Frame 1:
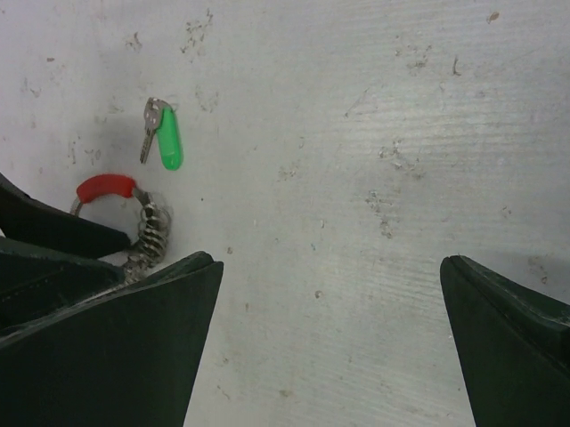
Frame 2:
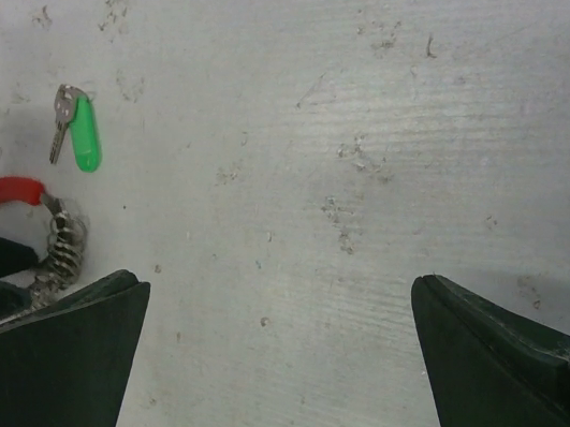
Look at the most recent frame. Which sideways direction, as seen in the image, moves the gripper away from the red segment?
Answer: right
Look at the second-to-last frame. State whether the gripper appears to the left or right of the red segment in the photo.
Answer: right
